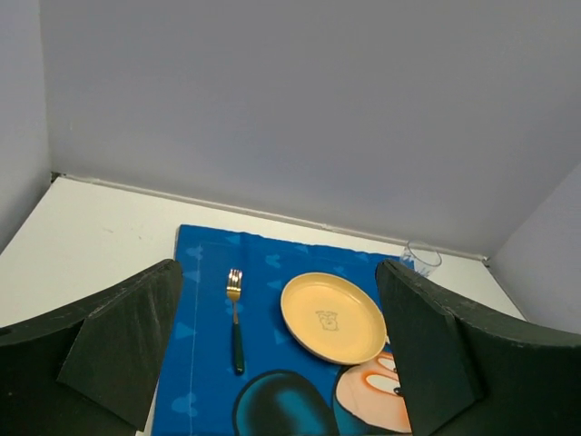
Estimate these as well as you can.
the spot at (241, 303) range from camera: 603 millimetres.
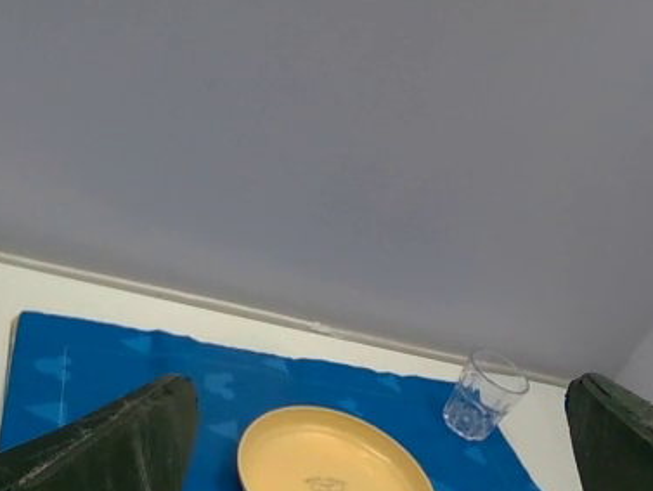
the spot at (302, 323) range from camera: 887 millimetres.
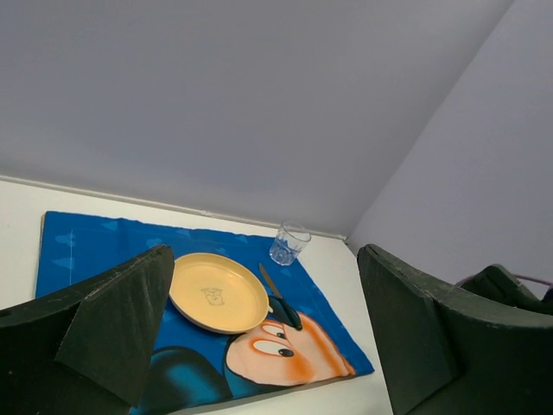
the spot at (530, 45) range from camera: 823 millimetres.
